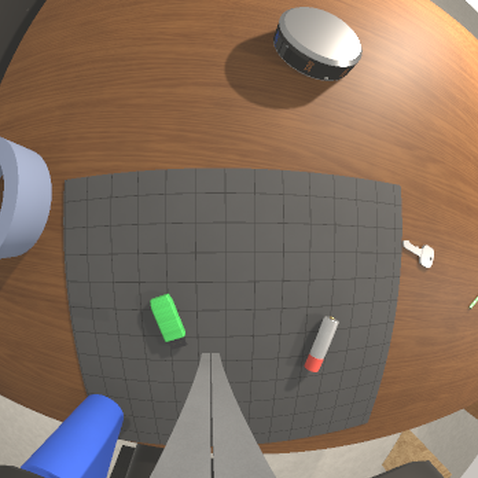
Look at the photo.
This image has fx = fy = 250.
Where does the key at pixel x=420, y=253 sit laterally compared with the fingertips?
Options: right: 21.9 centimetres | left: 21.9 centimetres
right: 21.9 centimetres
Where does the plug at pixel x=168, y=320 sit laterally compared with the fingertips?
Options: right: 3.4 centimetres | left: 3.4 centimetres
left: 3.4 centimetres
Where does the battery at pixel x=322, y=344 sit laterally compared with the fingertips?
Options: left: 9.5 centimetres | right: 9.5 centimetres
right: 9.5 centimetres
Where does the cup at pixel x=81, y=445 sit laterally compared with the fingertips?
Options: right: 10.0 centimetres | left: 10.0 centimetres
left: 10.0 centimetres
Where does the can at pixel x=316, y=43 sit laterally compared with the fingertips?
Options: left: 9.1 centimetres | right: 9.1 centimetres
right: 9.1 centimetres
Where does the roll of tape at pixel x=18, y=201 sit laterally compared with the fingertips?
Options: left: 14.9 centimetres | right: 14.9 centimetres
left: 14.9 centimetres
